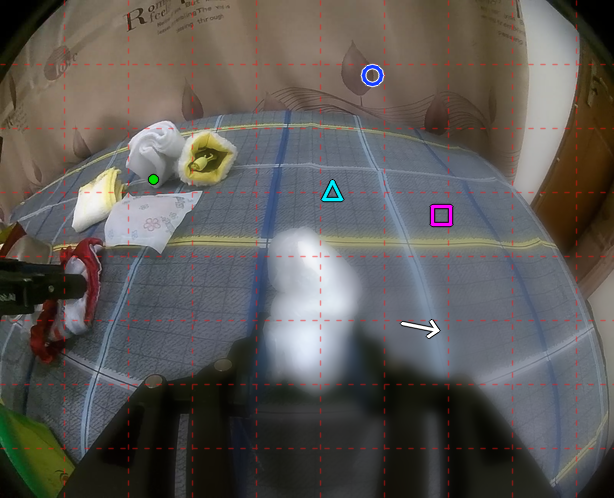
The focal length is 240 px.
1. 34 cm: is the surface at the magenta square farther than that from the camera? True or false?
False
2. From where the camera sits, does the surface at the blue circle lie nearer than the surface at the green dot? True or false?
False
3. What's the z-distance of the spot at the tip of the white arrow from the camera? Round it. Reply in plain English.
I'd estimate 12 cm.
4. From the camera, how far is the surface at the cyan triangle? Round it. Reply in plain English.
I'd estimate 21 cm.
